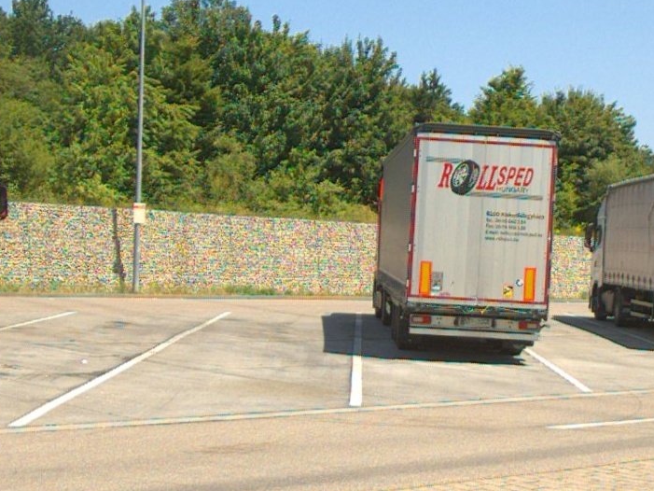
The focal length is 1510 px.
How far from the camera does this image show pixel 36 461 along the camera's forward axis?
12.4 meters

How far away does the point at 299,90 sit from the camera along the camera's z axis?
192 feet

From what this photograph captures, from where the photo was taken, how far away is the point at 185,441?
14.1 m

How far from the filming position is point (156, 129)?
53329 millimetres

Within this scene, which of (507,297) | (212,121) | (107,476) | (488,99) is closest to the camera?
(107,476)

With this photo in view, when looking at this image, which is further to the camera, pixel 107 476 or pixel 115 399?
pixel 115 399

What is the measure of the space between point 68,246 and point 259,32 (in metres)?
14.2

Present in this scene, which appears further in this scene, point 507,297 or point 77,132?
point 77,132

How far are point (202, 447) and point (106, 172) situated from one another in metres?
38.8

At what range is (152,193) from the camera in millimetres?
52502

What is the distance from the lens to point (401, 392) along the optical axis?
20871mm

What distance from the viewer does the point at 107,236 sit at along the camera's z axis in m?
48.5

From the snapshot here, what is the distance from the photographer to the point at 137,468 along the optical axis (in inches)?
476

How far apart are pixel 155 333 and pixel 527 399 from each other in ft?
38.0

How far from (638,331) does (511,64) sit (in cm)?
3303

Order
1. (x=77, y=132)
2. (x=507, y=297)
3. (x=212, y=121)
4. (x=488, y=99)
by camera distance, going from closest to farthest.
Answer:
1. (x=507, y=297)
2. (x=77, y=132)
3. (x=212, y=121)
4. (x=488, y=99)

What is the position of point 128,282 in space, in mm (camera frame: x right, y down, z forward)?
(-6367, 1122, 48581)

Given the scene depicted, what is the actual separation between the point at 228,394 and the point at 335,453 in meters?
6.26

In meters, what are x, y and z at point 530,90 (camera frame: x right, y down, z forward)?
(9.60, -6.98, 70.75)

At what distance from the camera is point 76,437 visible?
14488 millimetres

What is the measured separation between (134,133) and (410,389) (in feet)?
108

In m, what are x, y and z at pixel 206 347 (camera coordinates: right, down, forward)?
(-2.15, 1.76, 27.19)

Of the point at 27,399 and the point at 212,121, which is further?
the point at 212,121
